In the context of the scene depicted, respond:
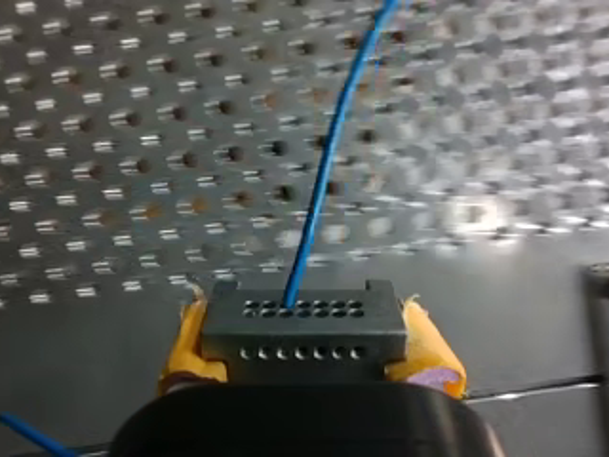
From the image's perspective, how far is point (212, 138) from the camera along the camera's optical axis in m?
0.245

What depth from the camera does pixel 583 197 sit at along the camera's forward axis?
0.254 metres

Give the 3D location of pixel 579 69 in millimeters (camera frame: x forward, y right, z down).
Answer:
(252, 118, -68)

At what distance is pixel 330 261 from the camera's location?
0.249 m

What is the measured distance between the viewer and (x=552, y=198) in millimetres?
253

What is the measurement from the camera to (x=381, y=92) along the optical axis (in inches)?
9.77

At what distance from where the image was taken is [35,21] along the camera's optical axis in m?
0.239

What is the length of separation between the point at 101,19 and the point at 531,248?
0.208m

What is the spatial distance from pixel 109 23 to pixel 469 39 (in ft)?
0.498

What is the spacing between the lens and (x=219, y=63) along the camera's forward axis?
0.245m

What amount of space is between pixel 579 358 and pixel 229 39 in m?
0.207

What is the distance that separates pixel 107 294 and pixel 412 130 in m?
0.149

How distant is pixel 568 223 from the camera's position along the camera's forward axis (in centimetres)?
25.4

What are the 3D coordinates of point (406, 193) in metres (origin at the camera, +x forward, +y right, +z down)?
(0.250, 0.044, -0.015)

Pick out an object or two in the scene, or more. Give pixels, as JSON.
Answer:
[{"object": "dark grey connector", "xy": [303, 330]}, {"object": "blue cable", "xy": [326, 162]}]
